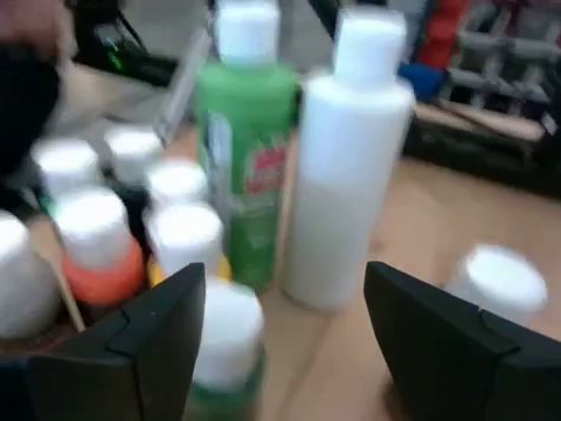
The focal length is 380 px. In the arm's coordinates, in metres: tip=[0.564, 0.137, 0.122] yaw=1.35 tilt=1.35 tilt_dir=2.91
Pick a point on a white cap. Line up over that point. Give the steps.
White cap: at (230, 345)
Spot straight below the gripper: (273, 365)
Gap right in the image ≈ -0.014 m
Gap up in the image ≈ -0.010 m (measured in the arm's xy plane; from this camera angle, the point appears above the landing spot)
Image right, in the arm's axes = (cos(yaw), sin(yaw)) = (cos(1.35), sin(1.35)) = (0.219, 0.976)
Image up, in the arm's axes = (-sin(yaw), cos(yaw)) = (-0.976, 0.219)
Move = gap right × image right + gap up × image up = -0.014 × (0.219, 0.976) + (-0.010) × (-0.976, 0.219) = (0.007, -0.016) m
Goal = tip + move = (0.564, 0.137) + (0.007, -0.016) = (0.571, 0.121) m
Distance to move = √(0.007² + (-0.016)²) = 0.017 m
Already lined up (within 0.02 m)? 0.017 < 0.02, so yes
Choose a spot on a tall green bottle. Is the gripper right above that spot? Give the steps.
Tall green bottle: at (247, 91)
Spot straight below the gripper: (273, 365)
Gap right in the image ≈ -0.011 m
Gap up in the image ≈ 0.088 m
Image right, in the arm's axes = (cos(yaw), sin(yaw)) = (cos(1.35), sin(1.35)) = (0.219, 0.976)
Image up, in the arm's axes = (-sin(yaw), cos(yaw)) = (-0.976, 0.219)
Move = gap right × image right + gap up × image up = -0.011 × (0.219, 0.976) + 0.088 × (-0.976, 0.219) = (-0.088, 0.009) m
Goal = tip + move = (0.564, 0.137) + (-0.088, 0.009) = (0.476, 0.146) m
Distance to move = √((-0.088)² + 0.009²) = 0.088 m
Lined up (within 0.02 m)? 0.088 ≥ 0.02, so no
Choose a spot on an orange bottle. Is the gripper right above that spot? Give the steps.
Orange bottle: at (101, 262)
Spot straight below the gripper: (273, 365)
Gap right in the image ≈ -0.068 m
Gap up in the image ≈ 0.036 m
Image right, in the arm's axes = (cos(yaw), sin(yaw)) = (cos(1.35), sin(1.35)) = (0.219, 0.976)
Image up, in the arm's axes = (-sin(yaw), cos(yaw)) = (-0.976, 0.219)
Move = gap right × image right + gap up × image up = -0.068 × (0.219, 0.976) + 0.036 × (-0.976, 0.219) = (-0.050, -0.058) m
Goal = tip + move = (0.564, 0.137) + (-0.050, -0.058) = (0.514, 0.079) m
Distance to move = √((-0.050)² + (-0.058)²) = 0.077 m
Lined up (within 0.02 m)? 0.077 ≥ 0.02, so no
